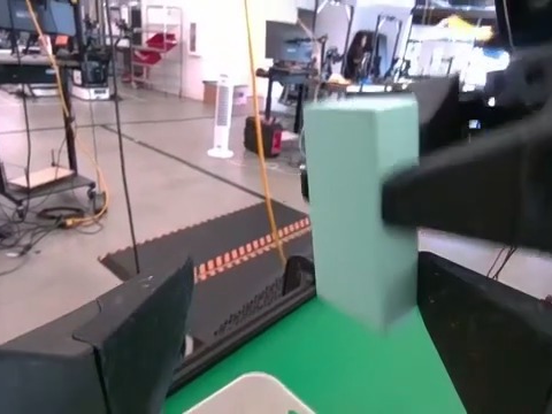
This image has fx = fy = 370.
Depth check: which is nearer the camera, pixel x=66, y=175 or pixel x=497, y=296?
pixel x=497, y=296
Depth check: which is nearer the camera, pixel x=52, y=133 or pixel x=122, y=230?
pixel x=122, y=230
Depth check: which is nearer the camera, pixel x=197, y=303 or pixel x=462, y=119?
pixel x=462, y=119
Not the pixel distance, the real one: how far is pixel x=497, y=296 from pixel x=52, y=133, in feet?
13.7 ft
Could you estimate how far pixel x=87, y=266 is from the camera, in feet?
6.6 ft
